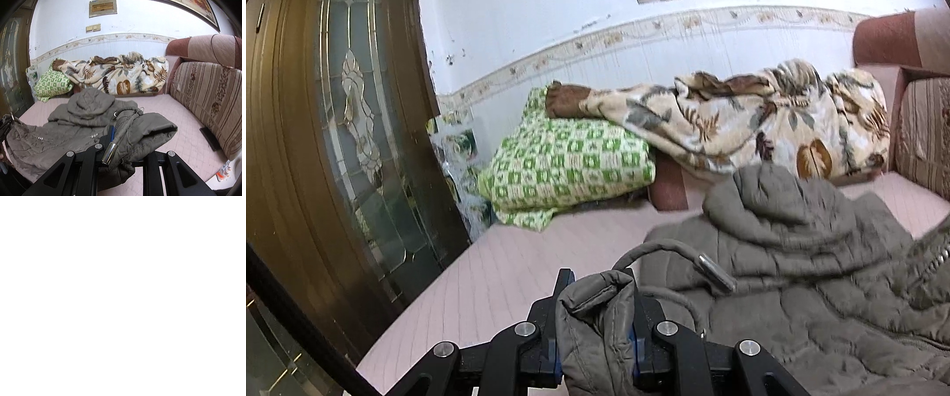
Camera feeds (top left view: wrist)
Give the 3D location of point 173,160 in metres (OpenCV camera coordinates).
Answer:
(0.043, 0.045, 0.055)

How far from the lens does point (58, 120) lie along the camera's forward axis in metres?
0.41

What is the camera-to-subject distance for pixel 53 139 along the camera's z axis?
0.30 meters

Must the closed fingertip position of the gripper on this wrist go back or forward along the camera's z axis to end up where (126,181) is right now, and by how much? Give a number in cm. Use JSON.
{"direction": "forward", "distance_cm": 6.9}

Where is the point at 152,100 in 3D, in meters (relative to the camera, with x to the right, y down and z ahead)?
(0.241, -0.022, 0.652)

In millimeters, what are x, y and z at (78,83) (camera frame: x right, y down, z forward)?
(-325, -162, 686)

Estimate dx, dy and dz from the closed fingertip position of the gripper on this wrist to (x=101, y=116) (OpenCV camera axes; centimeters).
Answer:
(-8.2, 2.1, 27.8)

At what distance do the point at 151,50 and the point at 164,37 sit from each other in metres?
0.25

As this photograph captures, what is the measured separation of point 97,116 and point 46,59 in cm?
118.5

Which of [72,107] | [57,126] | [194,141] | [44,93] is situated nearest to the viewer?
[194,141]

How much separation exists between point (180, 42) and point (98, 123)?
90.4 centimetres

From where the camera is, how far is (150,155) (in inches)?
2.58

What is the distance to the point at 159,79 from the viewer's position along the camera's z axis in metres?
0.68

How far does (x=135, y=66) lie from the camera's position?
30.74 inches

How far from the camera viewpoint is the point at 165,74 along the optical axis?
0.67m

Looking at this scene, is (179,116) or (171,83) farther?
(171,83)

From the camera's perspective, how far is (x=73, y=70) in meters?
0.68

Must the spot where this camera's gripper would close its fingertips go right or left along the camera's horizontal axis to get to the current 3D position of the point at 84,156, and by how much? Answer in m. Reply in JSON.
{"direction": "left", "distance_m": 0.030}

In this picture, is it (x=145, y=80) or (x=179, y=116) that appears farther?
(x=145, y=80)

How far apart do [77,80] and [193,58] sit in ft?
2.94

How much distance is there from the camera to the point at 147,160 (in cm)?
6.1

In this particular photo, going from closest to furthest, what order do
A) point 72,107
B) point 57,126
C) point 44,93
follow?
point 57,126
point 72,107
point 44,93

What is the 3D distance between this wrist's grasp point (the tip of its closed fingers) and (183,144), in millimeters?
323

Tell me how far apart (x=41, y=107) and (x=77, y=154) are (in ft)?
2.85

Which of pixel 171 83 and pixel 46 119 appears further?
pixel 171 83

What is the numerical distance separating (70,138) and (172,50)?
1.06 meters

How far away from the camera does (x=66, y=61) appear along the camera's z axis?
0.81 meters
